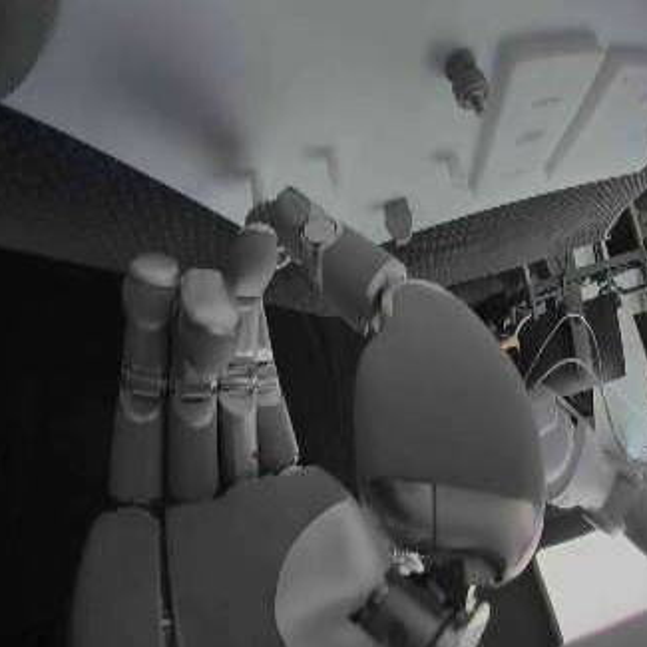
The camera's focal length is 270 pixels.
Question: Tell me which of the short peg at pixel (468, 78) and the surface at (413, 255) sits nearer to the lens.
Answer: The short peg at pixel (468, 78)

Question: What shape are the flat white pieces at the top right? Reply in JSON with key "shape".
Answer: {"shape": "rectangular"}

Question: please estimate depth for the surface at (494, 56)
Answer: 0.075 m

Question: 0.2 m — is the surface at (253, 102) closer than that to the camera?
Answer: Yes

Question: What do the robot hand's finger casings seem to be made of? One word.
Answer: Plastic

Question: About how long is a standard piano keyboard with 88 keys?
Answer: About 1.2 metres

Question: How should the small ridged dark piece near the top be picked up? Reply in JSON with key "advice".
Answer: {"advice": "Pinch it gently by its sides between thumb and fingertip, and don't knock the nearby pieces."}

